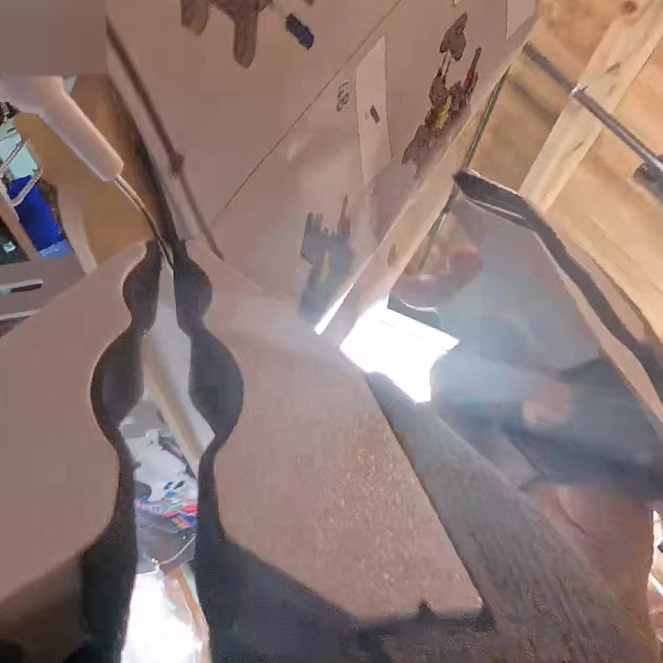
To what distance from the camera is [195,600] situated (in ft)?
2.62

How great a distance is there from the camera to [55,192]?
141 mm

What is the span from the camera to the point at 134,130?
5.30 inches

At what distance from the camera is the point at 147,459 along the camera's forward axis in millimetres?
593

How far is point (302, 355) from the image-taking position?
100 mm
